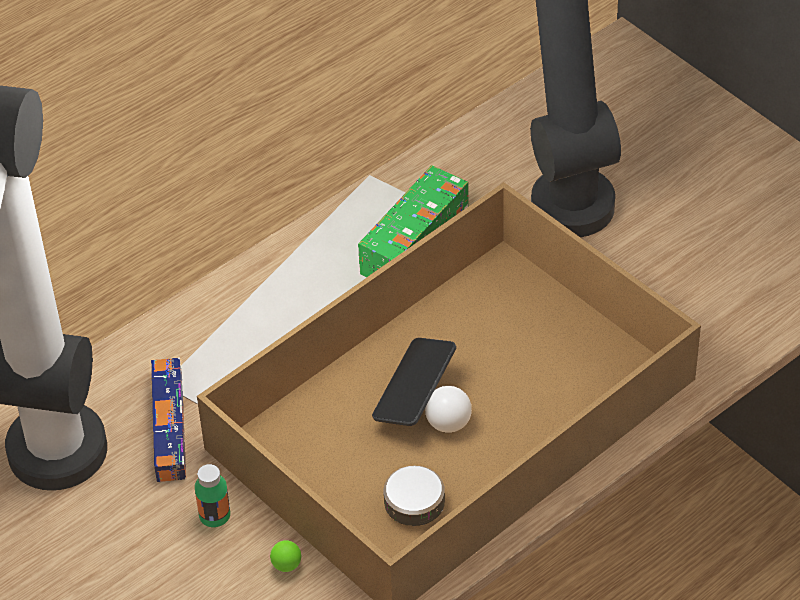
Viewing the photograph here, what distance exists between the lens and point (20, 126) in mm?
2778

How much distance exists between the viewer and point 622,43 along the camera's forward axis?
3.857m

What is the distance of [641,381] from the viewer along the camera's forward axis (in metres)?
3.244

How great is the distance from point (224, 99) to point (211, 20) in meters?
0.262

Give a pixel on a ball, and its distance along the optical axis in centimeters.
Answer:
(285, 556), 313.2 centimeters

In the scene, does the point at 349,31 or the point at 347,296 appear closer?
the point at 347,296

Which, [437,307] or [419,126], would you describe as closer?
[437,307]

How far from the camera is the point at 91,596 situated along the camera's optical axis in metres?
3.144

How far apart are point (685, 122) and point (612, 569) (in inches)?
34.83

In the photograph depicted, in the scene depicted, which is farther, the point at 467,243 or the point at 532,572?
the point at 532,572

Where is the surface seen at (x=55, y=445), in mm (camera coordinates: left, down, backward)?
(483, 204, -3235)

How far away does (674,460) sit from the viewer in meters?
4.312

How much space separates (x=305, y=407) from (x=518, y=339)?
33.7 centimetres

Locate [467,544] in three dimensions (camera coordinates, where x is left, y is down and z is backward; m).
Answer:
(-0.092, 0.333, -3.143)

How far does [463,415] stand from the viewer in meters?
3.273

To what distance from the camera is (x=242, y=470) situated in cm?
323.9

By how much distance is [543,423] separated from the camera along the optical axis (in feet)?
10.887

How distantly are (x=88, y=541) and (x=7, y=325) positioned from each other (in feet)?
1.155
